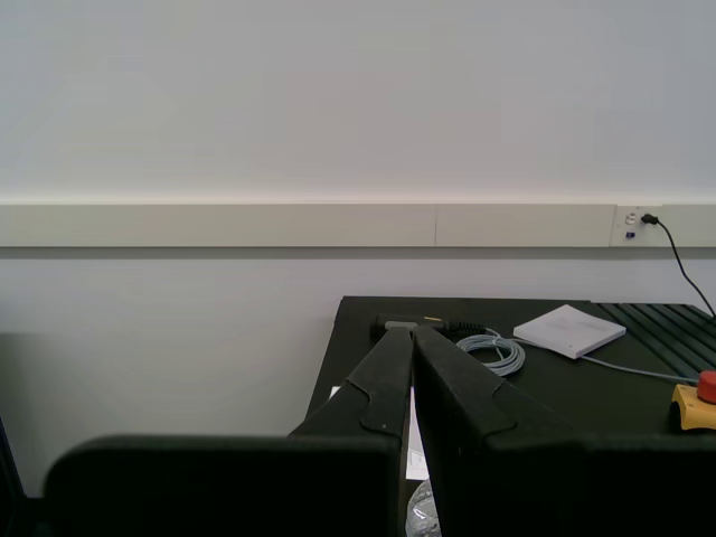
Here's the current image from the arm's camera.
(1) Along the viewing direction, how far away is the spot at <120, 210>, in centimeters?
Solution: Approx. 115.3 cm
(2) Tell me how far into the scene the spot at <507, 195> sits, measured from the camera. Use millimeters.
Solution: Approx. 1159 mm
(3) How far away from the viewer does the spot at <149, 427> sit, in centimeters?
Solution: Approx. 137.9 cm
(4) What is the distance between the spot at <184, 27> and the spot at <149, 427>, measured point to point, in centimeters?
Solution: Approx. 116.7 cm
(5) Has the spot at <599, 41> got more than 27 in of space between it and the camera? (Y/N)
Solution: Y
